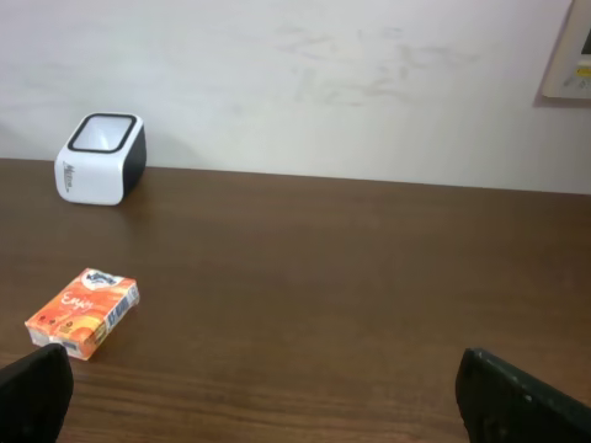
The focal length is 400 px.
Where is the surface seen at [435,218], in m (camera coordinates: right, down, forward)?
(0.183, -0.004, 0.543)

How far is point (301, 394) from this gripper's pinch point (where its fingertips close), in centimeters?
21.0

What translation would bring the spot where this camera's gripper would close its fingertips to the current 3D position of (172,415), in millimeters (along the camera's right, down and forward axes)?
(-74, 95, 165)

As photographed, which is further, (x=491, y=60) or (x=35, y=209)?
(x=491, y=60)

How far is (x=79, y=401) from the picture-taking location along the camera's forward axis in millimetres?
260

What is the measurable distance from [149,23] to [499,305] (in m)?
0.541

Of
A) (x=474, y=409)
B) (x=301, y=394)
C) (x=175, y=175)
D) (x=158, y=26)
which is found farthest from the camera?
(x=175, y=175)

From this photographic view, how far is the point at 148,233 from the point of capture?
0.452 m

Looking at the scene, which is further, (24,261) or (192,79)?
(192,79)

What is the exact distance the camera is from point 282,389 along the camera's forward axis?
287 millimetres

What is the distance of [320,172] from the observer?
2.090 ft

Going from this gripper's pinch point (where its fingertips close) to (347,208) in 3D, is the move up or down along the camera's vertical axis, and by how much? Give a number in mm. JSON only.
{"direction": "up", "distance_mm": 52}

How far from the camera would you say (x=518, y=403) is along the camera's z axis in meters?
0.076

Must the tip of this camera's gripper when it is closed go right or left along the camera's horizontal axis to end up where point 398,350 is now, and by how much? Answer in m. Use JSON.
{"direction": "right", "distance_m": 0.091}

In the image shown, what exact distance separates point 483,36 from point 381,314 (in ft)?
1.347

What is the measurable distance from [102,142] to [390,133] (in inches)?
16.05

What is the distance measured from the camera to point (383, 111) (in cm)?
59.0

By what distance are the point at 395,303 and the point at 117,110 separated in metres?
0.482

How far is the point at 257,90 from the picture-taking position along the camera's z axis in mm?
573

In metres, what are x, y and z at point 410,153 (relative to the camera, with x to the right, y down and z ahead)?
(0.173, -0.104, 0.623)

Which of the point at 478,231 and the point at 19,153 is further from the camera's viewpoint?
the point at 19,153

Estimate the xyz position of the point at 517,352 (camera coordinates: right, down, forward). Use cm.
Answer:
(18.1, 10.7, 34.1)

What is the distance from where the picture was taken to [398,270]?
1.409 feet

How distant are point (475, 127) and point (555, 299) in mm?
289

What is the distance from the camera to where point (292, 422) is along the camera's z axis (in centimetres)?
26.5

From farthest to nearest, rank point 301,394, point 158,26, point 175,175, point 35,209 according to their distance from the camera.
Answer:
point 175,175 > point 158,26 > point 35,209 > point 301,394

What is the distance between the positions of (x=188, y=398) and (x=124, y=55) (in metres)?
0.482
